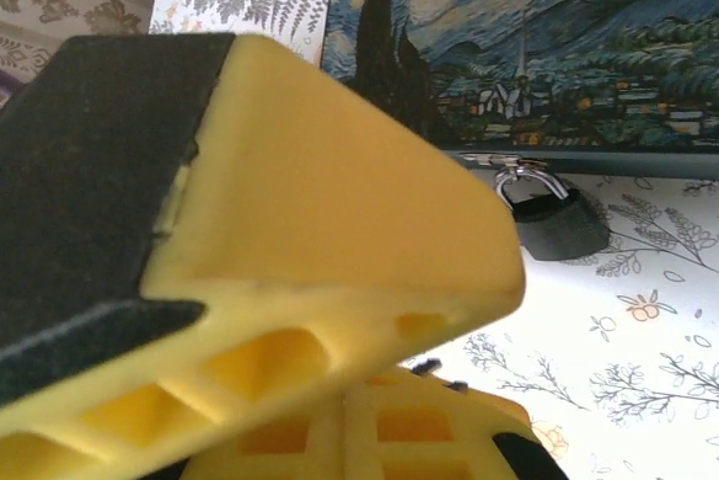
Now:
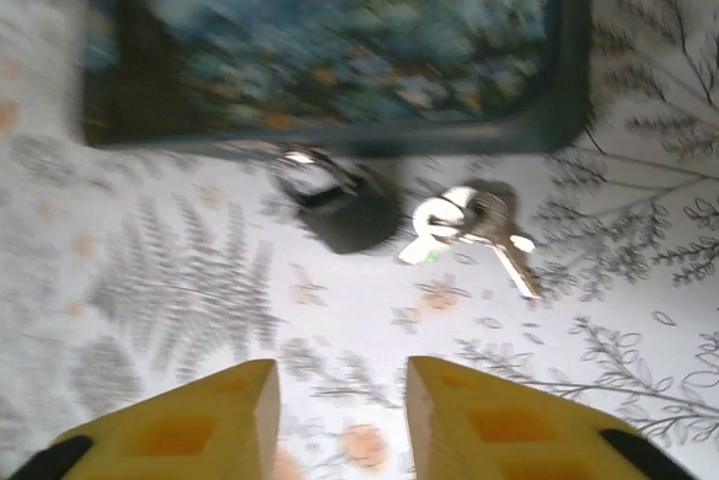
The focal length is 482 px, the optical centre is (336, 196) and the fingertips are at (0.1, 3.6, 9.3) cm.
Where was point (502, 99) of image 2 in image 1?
out of view
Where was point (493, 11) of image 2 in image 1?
out of view
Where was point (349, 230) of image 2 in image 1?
[556, 239]
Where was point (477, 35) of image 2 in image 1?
out of view
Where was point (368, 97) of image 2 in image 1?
[630, 123]
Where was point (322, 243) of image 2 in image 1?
[526, 249]
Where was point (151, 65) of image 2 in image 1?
[401, 85]
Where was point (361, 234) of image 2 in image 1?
[569, 243]
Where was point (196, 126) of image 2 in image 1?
[454, 139]
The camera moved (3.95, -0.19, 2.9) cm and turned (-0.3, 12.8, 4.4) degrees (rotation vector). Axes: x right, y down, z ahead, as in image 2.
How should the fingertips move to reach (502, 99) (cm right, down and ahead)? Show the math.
Same point in image 1: out of view, so can't triangulate
Depth by eye: about 9.5 cm
Right of the camera = (x - centre x) * depth / focal length = (502 - 336) * 9.5 / 482 = 3.3 cm
Down from the camera = (y - centre y) * depth / focal length = (99 - 196) * 9.5 / 482 = -1.9 cm
From the fingertips = (right, down, depth) - fingertips = (3.3, -1.9, 9.5) - (0.1, 3.6, 9.3) = (3.2, -5.5, 0.2) cm
Would closing now pinch that exact spot? no
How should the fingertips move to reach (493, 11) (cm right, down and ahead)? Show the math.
Same point in image 1: out of view, so can't triangulate
Depth by eye: about 9.5 cm
Right of the camera = (x - centre x) * depth / focal length = (493 - 336) * 9.5 / 482 = 3.1 cm
Down from the camera = (y - centre y) * depth / focal length = (11 - 196) * 9.5 / 482 = -3.6 cm
From the fingertips = (right, down, depth) - fingertips = (3.1, -3.6, 9.5) - (0.1, 3.6, 9.3) = (3.0, -7.2, 0.2) cm
Would closing now pinch that exact spot? no
